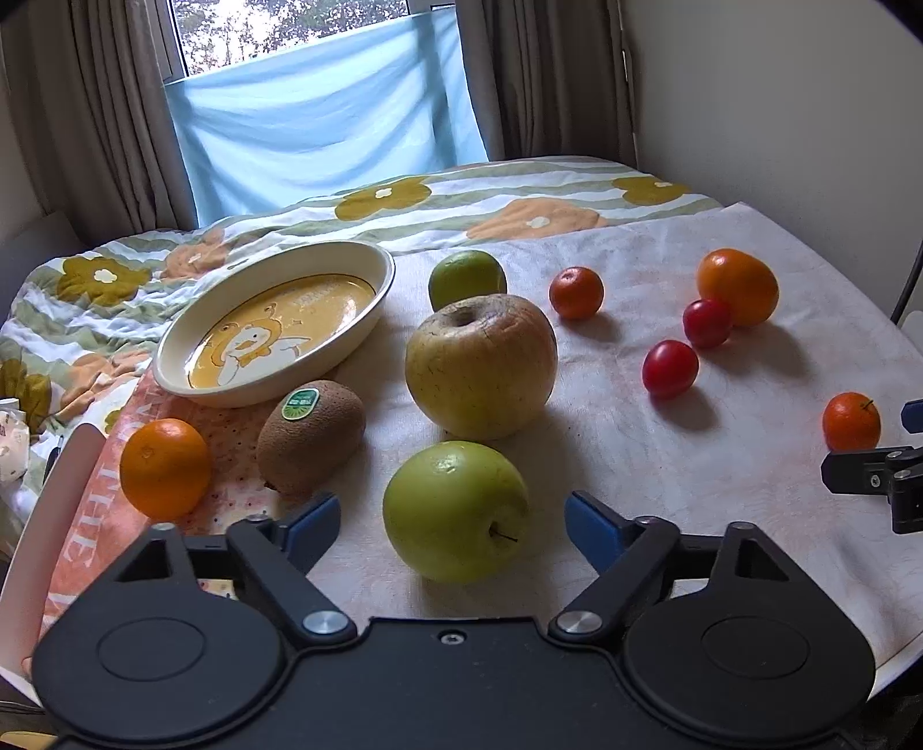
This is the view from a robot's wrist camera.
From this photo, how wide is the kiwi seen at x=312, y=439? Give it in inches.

I'd put it at 1.7 in.

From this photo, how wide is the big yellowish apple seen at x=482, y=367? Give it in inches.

I'd put it at 2.8 in.

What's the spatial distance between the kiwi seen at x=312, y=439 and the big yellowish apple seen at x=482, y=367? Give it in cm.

Around 8.6 cm, point to point.

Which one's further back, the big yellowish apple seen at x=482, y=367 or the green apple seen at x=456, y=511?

It would be the big yellowish apple.

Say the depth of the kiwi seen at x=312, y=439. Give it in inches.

It's about 7.7 in away.

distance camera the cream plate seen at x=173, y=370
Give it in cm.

27.8 cm, roughly.

